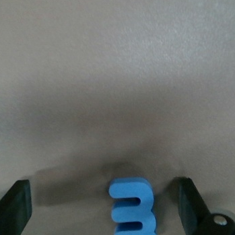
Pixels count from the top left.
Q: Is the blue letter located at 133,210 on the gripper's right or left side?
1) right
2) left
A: 1)
